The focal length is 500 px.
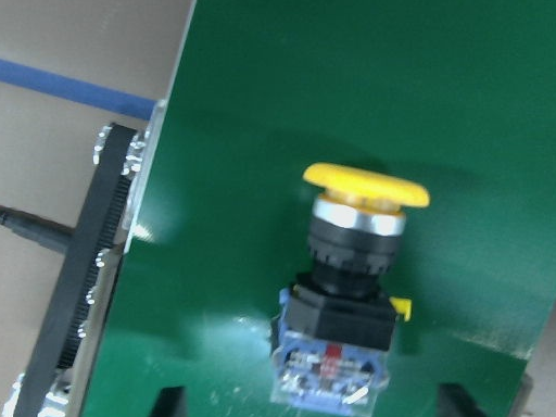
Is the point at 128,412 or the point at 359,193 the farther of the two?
the point at 128,412

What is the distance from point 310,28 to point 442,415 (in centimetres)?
12.7

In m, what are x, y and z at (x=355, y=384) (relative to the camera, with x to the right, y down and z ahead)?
(0.027, 0.060, 0.171)

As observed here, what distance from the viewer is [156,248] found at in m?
0.18

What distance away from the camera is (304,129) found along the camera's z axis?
0.17 m

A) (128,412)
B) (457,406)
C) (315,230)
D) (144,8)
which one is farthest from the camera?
(144,8)

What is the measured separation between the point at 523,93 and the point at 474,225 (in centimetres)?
4.6

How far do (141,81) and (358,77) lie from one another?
11.6 centimetres

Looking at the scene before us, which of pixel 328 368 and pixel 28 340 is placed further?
pixel 28 340

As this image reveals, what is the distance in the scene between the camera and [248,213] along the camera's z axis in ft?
0.57

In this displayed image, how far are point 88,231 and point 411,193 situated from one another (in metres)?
0.12

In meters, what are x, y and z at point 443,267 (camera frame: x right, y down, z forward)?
(0.058, 0.021, 0.176)

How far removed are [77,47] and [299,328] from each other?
0.17m

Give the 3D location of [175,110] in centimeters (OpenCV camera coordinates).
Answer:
(-3.5, -3.3, 17.0)

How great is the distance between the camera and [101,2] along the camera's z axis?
23.4 centimetres

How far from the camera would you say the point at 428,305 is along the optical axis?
0.18 m

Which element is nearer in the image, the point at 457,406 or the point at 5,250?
the point at 457,406

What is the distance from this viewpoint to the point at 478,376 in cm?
18.2

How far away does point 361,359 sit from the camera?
0.543 ft

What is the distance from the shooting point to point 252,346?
18.0 cm

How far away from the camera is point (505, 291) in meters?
0.18

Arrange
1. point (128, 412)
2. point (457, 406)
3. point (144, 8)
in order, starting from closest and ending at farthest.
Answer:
point (457, 406)
point (128, 412)
point (144, 8)

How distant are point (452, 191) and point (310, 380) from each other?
0.08 meters
